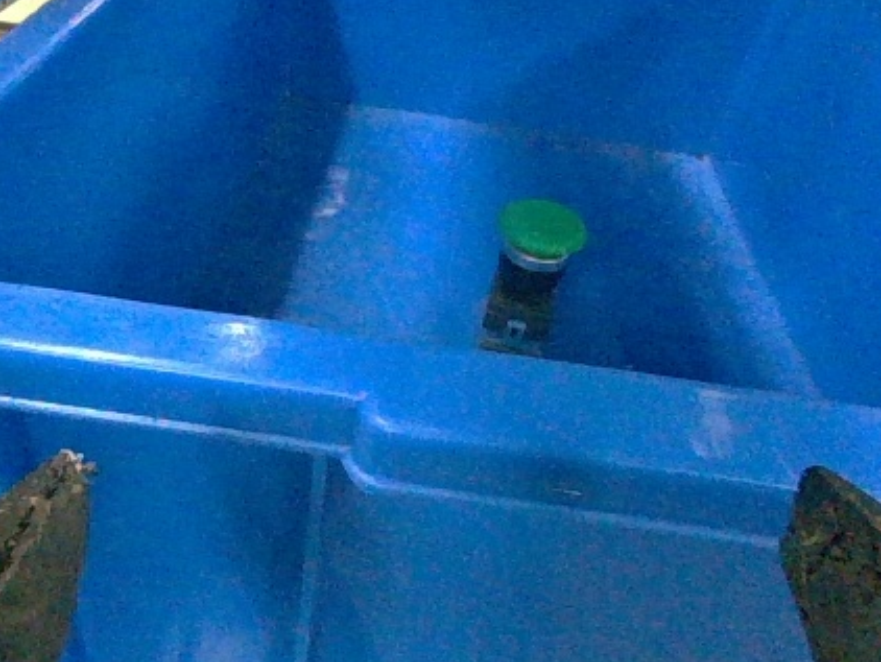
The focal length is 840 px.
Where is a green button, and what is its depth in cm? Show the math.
Pixel: (541, 228)
Endpoints: (502, 229), (585, 229)
Apparent span = 585 - 502 = 83 px
Actual span ≈ 3.7 cm
Depth = focal length · actual span / apparent span = 840 · 3.7 / 83 = 37.4 cm
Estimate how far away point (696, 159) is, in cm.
60.3
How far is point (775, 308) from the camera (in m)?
0.469
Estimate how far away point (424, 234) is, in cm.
49.7
